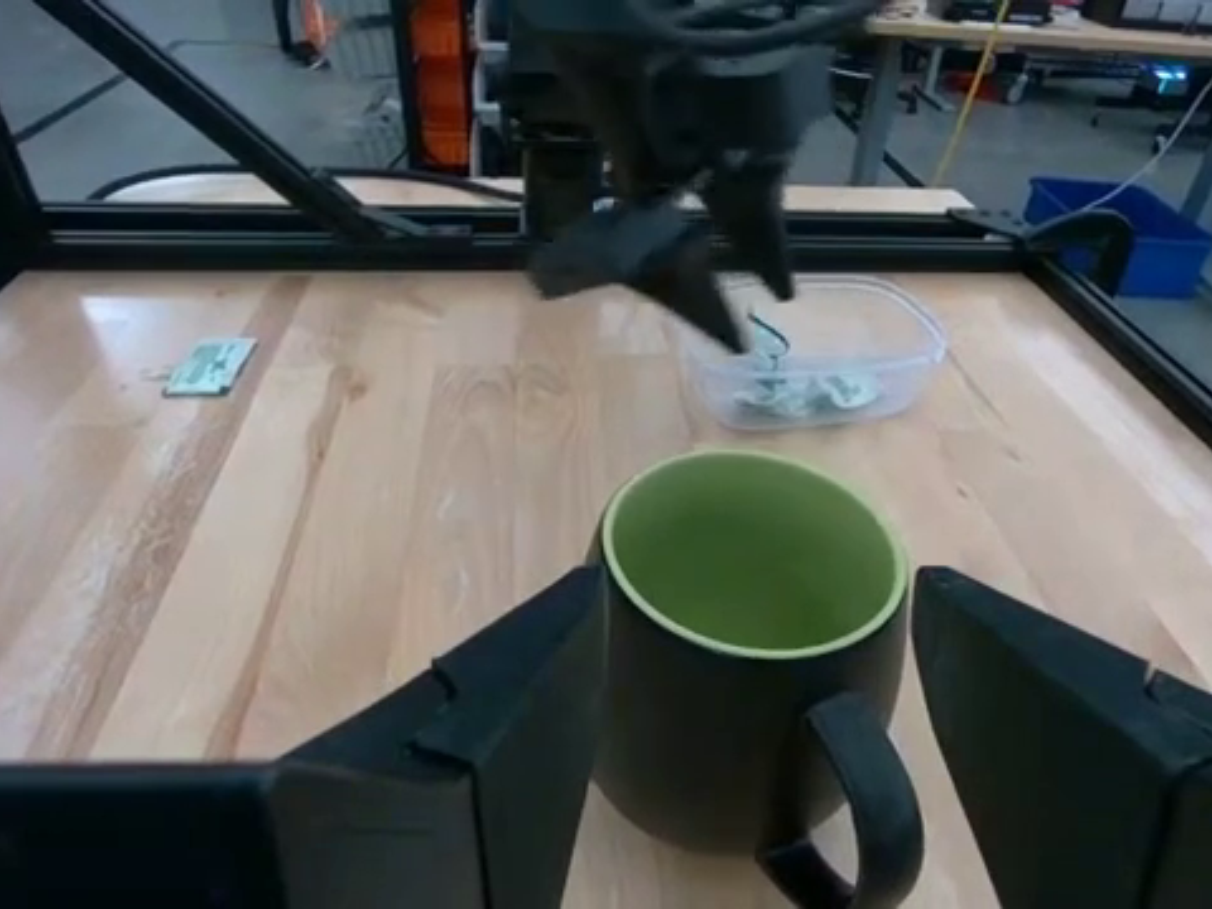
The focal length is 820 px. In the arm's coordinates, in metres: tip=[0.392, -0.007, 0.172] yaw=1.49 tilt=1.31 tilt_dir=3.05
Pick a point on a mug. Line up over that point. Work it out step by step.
Mug: at (756, 594)
Going straight down, the gripper lands: below the picture
Error right in the picture ≈ 0.020 m
Error up in the picture ≈ 0.116 m
Picture right, in the arm's axes = (cos(yaw), sin(yaw)) = (cos(1.49), sin(1.49)) = (0.081, 0.997)
Picture up, in the arm's axes = (-sin(yaw), cos(yaw)) = (-0.997, 0.081)
Move = error right * picture right + error up * picture up = 0.020 * (0.081, 0.997) + 0.116 * (-0.997, 0.081) = (-0.114, 0.029) m
Goal = tip + move = (0.392, -0.007) + (-0.114, 0.029) = (0.278, 0.022) m
Distance to move = sqrt((-0.114)^2 + 0.029^2) = 0.118 m
Already lined up (within 0.02 m)? 0.118 >= 0.02, so no
